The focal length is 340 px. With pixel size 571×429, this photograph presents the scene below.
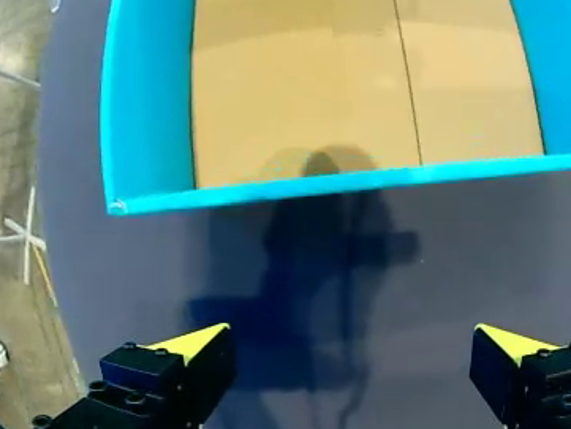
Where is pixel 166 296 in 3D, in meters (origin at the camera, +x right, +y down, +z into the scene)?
(-0.126, 0.084, 0.328)

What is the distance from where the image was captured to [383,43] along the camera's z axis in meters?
0.28

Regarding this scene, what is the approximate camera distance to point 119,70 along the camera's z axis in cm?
18.3

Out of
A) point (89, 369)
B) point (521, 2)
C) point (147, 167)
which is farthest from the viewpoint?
point (89, 369)

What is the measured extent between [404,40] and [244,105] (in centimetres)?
16.8

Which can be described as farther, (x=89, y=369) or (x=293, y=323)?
(x=89, y=369)

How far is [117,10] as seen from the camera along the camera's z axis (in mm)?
172

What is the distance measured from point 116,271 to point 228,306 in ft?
0.44

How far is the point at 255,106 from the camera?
0.30 meters

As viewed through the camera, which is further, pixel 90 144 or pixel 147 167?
pixel 90 144

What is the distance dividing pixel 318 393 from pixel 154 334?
0.614 feet

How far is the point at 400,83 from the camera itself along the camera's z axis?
28.4 centimetres

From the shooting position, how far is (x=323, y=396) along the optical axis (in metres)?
0.32

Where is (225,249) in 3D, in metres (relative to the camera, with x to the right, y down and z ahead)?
(-0.058, 0.033, 0.317)

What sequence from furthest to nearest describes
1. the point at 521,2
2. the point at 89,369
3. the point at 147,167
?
1. the point at 89,369
2. the point at 521,2
3. the point at 147,167

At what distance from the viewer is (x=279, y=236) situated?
310mm

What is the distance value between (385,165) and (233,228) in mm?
153

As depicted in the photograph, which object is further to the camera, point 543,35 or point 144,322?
point 144,322

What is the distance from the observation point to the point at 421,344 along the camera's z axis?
11.85 inches

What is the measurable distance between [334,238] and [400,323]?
0.11 meters

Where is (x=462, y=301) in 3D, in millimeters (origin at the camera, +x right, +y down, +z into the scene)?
(174, 90, 293)

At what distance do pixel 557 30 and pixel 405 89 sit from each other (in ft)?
0.56

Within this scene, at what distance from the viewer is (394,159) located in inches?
11.41
